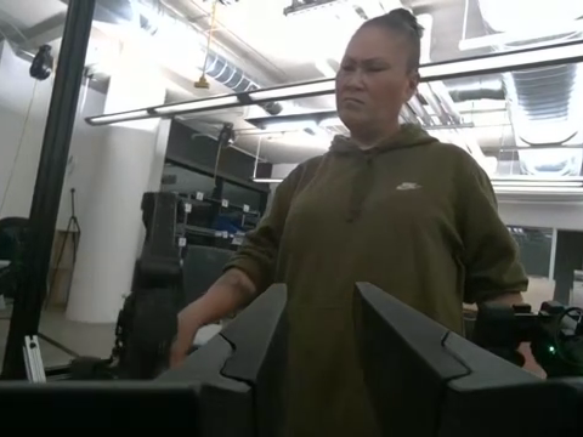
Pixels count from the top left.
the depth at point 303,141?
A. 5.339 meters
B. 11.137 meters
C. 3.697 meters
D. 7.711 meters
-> A
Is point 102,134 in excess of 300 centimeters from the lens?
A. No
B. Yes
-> B
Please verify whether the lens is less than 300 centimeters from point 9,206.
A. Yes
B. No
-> B
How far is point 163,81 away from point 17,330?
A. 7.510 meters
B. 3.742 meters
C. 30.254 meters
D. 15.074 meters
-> B
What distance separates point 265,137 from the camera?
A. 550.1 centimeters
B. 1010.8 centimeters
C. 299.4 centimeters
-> A
